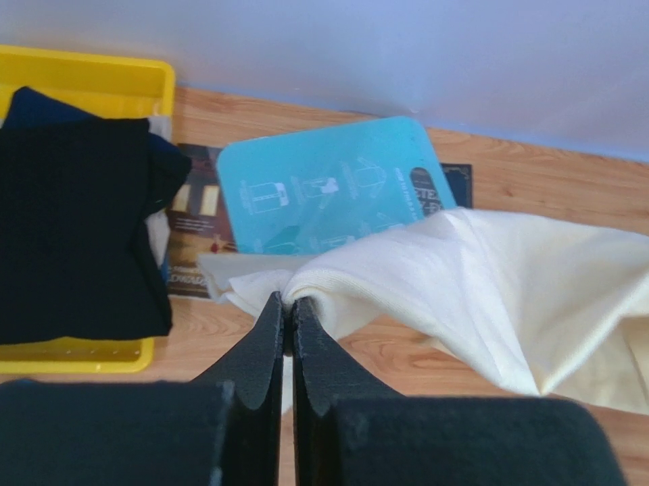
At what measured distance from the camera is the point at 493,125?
26.80 inches

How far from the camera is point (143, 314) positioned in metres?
0.415

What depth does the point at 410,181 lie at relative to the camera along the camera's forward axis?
61.8 cm

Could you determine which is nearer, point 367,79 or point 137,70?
point 137,70

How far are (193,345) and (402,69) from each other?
430 mm

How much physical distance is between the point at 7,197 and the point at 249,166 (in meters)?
0.274

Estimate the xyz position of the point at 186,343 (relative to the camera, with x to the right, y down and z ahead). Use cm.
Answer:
(-16.4, 12.0, 50.7)

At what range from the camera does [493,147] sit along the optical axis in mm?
694

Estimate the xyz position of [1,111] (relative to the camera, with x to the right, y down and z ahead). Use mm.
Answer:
(-404, -164, 516)

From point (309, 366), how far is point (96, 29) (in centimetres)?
56.7

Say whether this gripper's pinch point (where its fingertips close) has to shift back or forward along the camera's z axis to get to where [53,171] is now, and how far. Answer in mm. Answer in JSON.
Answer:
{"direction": "forward", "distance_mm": 270}

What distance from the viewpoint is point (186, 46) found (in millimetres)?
528

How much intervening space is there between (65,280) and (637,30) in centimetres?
65.2

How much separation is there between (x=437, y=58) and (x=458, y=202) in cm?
19.3

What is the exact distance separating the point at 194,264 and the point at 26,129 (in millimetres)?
229

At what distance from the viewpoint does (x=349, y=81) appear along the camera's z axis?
591 millimetres

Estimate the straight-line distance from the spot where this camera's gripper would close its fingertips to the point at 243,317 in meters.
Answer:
0.400

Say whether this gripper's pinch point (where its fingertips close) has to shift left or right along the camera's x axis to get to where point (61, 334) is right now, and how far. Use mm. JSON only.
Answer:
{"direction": "left", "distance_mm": 247}

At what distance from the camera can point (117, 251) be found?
40.7cm

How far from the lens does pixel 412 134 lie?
0.642 meters

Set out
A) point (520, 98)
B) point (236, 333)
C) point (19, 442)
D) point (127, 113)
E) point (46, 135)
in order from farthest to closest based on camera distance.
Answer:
point (520, 98)
point (127, 113)
point (236, 333)
point (46, 135)
point (19, 442)

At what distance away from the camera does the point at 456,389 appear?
0.570 meters

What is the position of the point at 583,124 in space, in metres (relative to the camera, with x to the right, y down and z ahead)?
(0.380, -0.174, 0.673)

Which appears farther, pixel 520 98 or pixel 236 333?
pixel 520 98

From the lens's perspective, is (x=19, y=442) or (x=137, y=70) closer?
(x=19, y=442)

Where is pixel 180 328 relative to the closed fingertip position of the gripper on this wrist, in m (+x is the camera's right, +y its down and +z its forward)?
(-0.161, 0.082, 0.362)

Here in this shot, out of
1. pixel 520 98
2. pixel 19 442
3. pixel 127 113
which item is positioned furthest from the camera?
pixel 520 98
